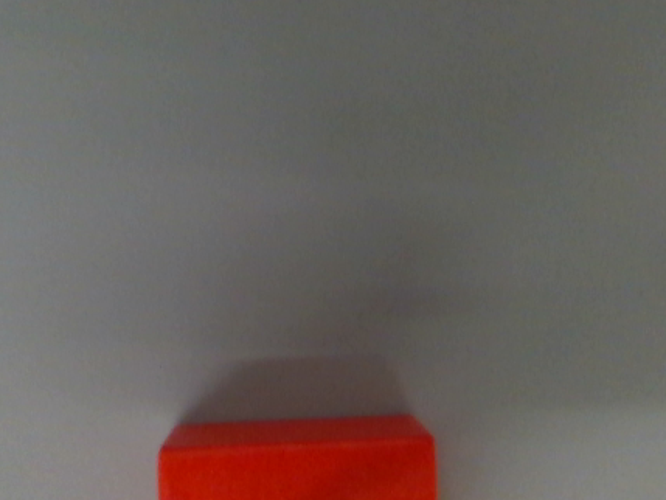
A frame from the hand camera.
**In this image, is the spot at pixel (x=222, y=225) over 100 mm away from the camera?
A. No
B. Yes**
B.

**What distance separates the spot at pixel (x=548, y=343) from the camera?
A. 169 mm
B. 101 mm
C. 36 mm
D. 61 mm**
A.

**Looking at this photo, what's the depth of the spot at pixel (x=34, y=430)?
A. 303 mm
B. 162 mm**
B.

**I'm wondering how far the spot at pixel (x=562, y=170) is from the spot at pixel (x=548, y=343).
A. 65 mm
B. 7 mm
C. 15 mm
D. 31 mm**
D.

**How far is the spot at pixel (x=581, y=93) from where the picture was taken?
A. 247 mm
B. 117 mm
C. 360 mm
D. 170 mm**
D.

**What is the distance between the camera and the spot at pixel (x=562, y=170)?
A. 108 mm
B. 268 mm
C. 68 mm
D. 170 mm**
D.

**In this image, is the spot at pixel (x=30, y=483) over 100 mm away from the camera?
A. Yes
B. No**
A.

